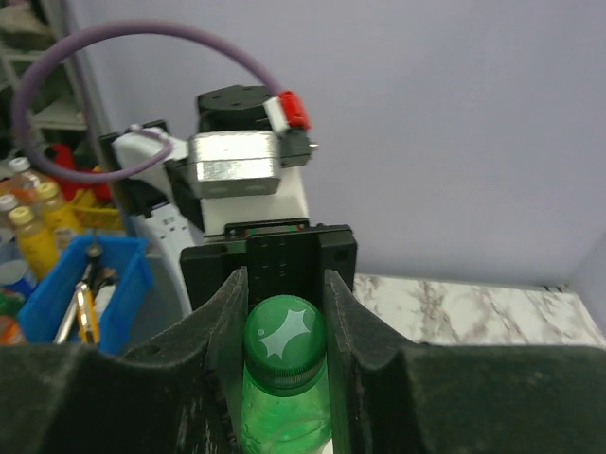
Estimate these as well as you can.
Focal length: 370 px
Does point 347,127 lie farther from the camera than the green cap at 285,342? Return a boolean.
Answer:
True
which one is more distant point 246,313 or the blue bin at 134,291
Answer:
Of point 246,313 and the blue bin at 134,291, the one farther from the camera is the blue bin at 134,291.
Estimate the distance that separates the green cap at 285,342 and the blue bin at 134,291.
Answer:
The direct distance between the green cap at 285,342 and the blue bin at 134,291 works out to 72 centimetres.
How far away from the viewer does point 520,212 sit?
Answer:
From the viewpoint of this photo, point 520,212 is 78 centimetres away.
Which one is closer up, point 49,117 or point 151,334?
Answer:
Depth-wise, of point 49,117 and point 151,334, the nearer is point 151,334.
